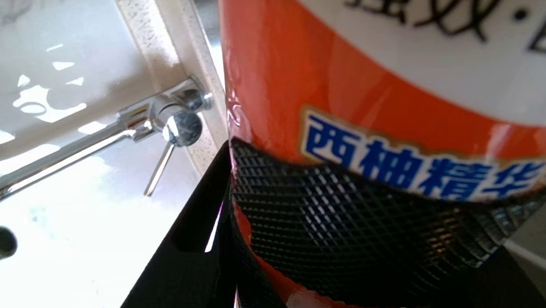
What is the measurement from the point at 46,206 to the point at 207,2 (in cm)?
35.1

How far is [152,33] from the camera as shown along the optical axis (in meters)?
0.486

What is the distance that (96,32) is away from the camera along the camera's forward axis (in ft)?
1.510

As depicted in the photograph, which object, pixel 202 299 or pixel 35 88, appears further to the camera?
pixel 35 88

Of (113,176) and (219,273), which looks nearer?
(219,273)

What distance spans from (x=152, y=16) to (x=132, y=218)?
0.304 m

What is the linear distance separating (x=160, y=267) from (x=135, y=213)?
1.755 ft

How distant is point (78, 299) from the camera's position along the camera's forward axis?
574mm

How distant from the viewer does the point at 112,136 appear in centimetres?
44.7

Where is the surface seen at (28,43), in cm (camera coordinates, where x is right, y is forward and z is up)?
(-28.2, 42.9, 12.8)

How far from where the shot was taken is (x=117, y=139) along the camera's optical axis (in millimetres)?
452

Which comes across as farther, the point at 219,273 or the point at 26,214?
the point at 26,214

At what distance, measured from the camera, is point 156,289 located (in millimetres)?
76

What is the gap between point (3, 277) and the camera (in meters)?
0.503

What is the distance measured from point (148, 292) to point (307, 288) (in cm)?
3.4

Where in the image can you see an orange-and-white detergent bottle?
(375, 69)

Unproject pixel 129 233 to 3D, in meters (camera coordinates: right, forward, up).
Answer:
(-0.228, 0.583, -0.127)

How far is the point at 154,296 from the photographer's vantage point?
2.94 inches
